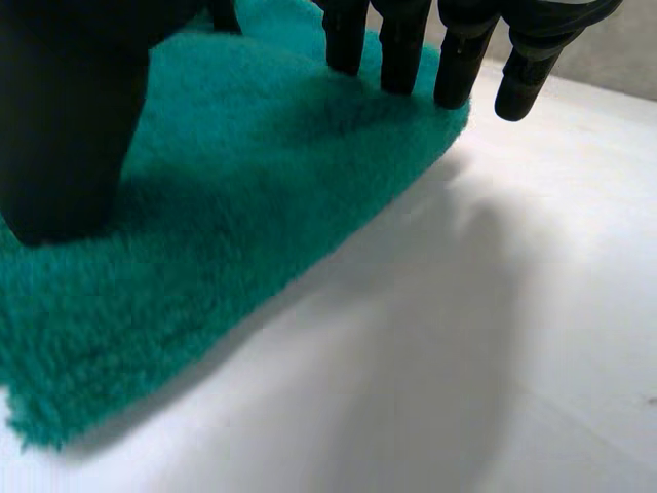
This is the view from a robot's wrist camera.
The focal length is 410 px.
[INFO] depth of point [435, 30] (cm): 63.3
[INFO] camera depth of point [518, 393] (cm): 11.1
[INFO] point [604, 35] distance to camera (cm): 49.4
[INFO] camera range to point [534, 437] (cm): 10.1
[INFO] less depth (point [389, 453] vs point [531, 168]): point [389, 453]
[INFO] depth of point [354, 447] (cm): 9.7
